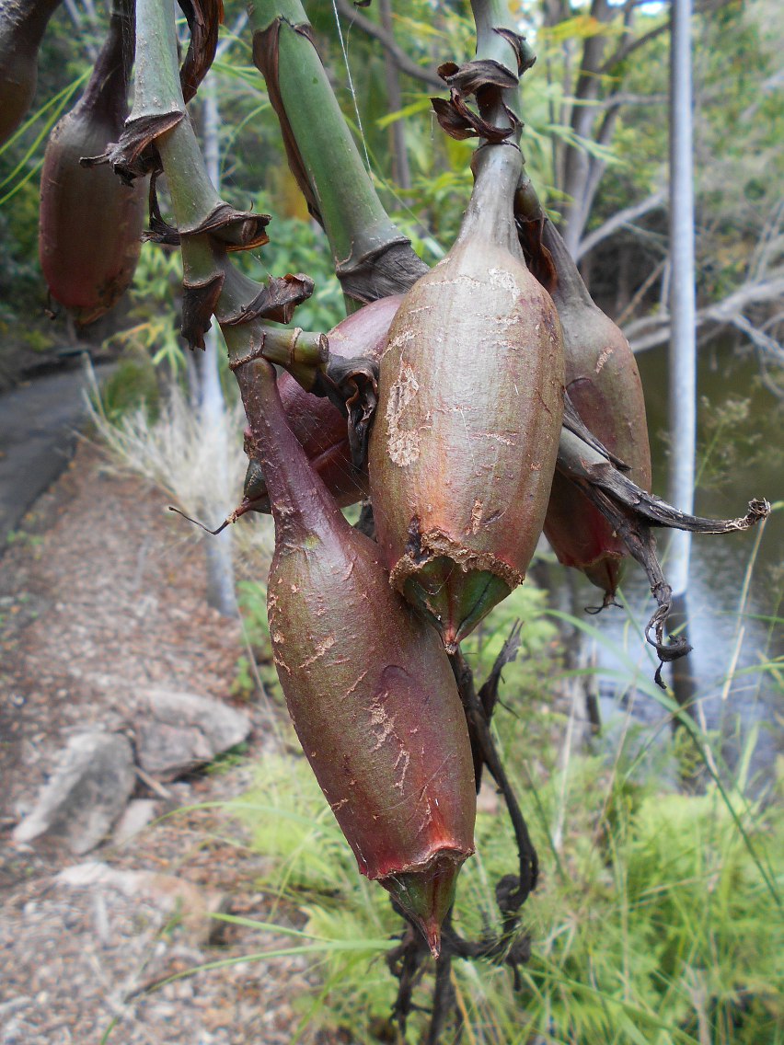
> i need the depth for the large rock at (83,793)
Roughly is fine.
about 222 cm
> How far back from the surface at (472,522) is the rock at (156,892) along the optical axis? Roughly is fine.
about 101 cm
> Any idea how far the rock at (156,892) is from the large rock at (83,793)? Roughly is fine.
about 38 cm
